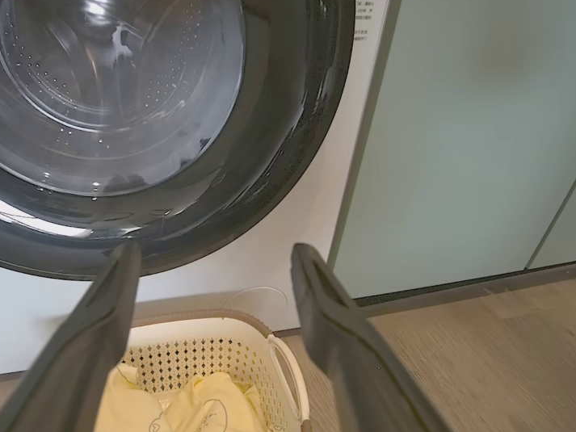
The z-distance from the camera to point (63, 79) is 14.0 in.
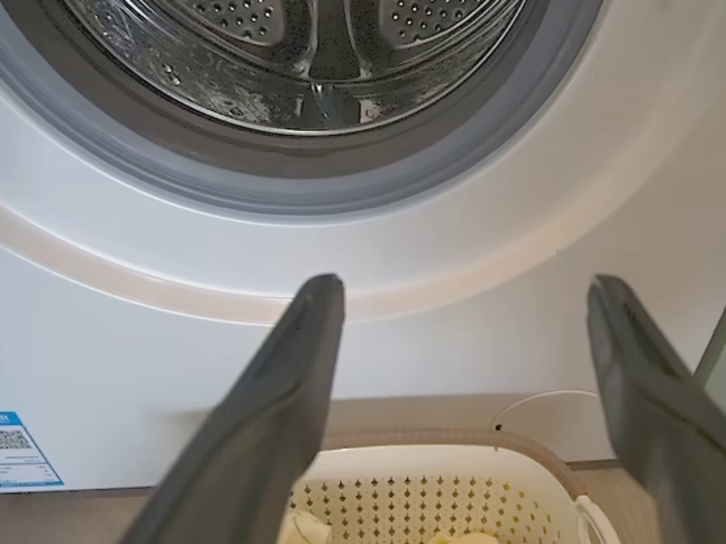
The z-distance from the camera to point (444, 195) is 15.7 in.
